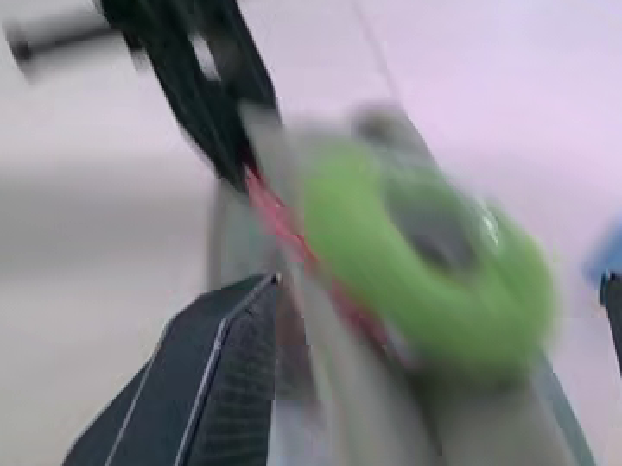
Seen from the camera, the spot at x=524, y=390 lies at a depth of 140 millimetres.
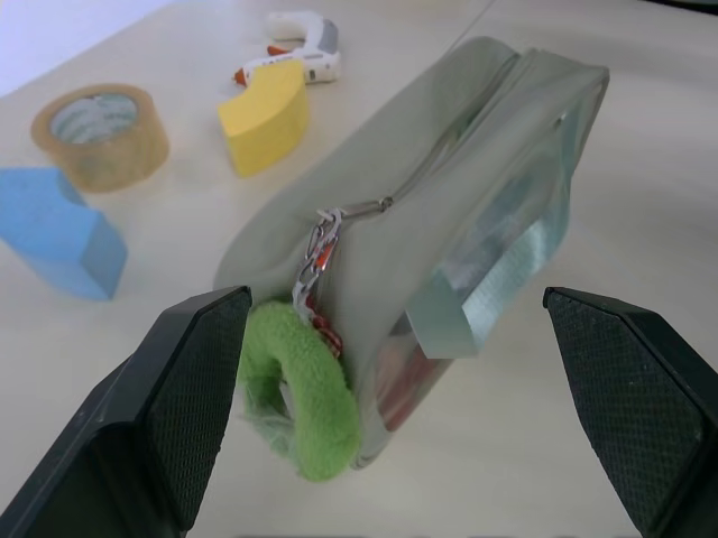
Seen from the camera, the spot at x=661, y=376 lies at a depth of 65 millimetres.
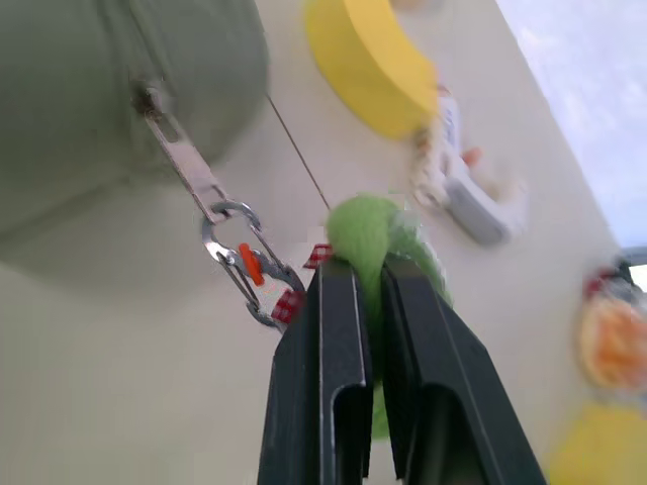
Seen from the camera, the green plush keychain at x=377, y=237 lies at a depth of 86 millimetres.
